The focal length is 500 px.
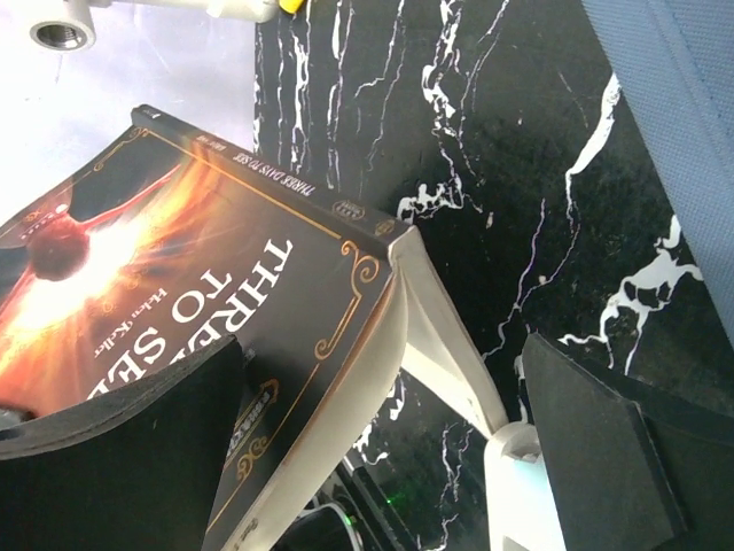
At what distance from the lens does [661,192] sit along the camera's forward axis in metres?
0.15

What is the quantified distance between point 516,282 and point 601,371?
0.347ft

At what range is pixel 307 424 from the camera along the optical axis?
130 mm

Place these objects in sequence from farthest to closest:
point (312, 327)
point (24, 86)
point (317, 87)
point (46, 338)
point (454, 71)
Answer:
point (24, 86) → point (317, 87) → point (454, 71) → point (46, 338) → point (312, 327)

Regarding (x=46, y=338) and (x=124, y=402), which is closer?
(x=124, y=402)

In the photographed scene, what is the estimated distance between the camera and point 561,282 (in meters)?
0.19

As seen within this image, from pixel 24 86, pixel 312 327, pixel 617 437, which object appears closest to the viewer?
pixel 617 437

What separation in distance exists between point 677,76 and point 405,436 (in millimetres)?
249

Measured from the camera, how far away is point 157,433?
0.310ft

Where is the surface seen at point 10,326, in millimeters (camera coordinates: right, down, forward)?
(-142, 21, 204)

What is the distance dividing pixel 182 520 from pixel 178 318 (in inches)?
3.03

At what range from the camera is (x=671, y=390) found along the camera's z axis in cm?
15.8

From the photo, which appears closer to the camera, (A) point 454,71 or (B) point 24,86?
(A) point 454,71

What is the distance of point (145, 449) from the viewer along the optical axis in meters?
0.09

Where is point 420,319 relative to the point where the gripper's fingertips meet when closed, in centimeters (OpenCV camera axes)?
(1.1, -0.7, 0.1)

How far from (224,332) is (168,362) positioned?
0.02m

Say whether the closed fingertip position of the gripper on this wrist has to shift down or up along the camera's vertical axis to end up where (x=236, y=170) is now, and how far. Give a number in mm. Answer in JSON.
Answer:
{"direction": "up", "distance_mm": 59}

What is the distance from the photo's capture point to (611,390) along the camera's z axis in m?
0.09

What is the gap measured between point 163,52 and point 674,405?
467mm

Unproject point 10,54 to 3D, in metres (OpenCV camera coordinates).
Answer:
(-0.268, -0.166, 0.387)

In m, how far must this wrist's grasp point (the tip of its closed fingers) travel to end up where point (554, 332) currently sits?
0.09

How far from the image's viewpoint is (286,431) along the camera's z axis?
132 millimetres

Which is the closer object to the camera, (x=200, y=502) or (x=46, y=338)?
(x=200, y=502)

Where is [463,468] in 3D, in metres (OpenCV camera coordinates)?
(0.053, 0.105, 0.266)

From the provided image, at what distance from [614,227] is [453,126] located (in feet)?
0.31

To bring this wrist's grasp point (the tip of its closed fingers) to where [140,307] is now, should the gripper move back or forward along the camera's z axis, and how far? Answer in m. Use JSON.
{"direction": "forward", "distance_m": 0.030}

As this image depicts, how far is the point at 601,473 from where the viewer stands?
9.3cm
